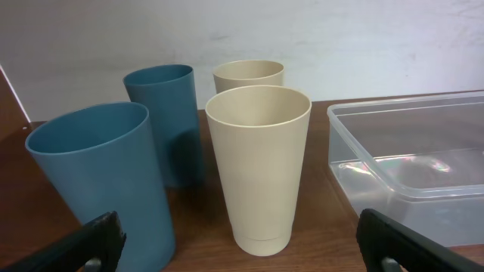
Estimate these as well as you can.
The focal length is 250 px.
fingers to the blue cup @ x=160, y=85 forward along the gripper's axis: 21 centimetres
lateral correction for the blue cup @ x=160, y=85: left
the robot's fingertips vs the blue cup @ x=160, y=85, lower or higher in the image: lower
